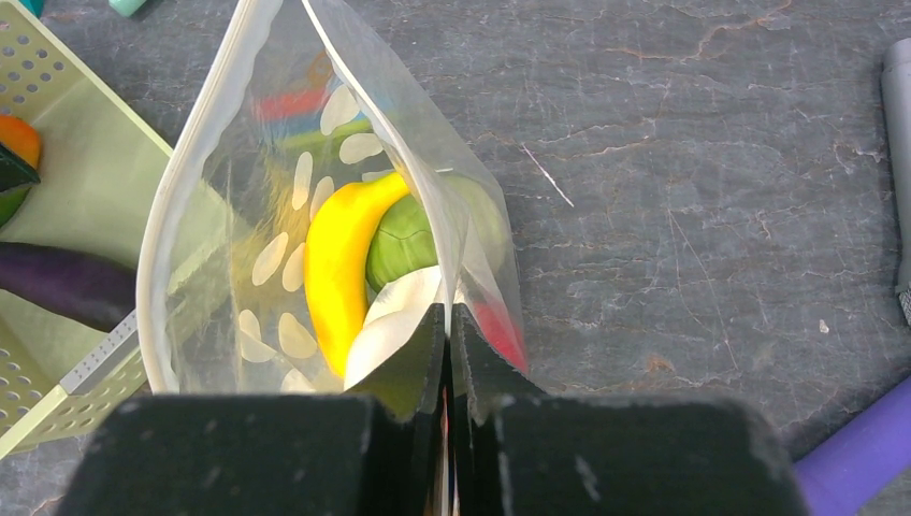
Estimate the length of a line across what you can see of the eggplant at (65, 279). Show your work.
Physical size ≈ 4.6 cm
Edge pixels: (53, 311), (76, 251)
Size in pixels = sqrt((76 - 53)^2 + (311 - 251)^2) = 64 px
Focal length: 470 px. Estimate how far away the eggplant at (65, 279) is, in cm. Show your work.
Distance = focal length * physical size / size in pixels = 470 * 4.6 / 64 = 33.8 cm
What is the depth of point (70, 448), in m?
0.347
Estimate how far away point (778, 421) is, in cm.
32.2
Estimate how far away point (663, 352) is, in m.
0.338
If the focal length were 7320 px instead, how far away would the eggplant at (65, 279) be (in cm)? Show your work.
Distance = focal length * physical size / size in pixels = 7320 * 4.6 / 64 = 526.1 cm
